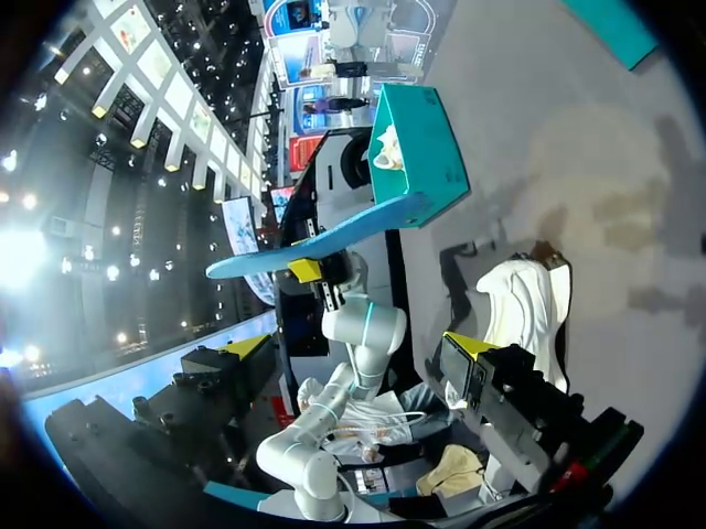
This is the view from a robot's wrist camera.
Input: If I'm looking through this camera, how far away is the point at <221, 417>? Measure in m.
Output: 0.057
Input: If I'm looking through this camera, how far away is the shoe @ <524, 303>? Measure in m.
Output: 0.212
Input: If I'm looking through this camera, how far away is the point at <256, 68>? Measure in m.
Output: 6.003
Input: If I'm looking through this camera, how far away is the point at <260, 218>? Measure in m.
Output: 6.721
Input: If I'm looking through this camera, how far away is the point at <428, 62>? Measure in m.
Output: 0.450
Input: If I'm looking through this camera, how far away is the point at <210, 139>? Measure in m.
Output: 5.537
